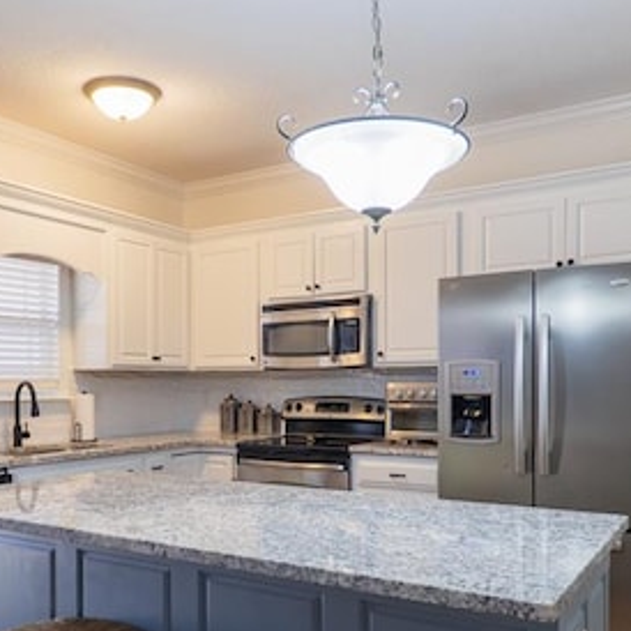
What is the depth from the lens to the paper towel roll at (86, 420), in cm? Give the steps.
Edge pixels: (83, 391), (86, 442)
True span across the line of sight ~ 30.8 cm
Span in the image = sqrt((86 - 83)**2 + (442 - 391)**2) = 51 px
Focal length ~ 760 px
Depth = focal length * true span / span in the image = 760 * 30.8 / 51 = 459.0 cm
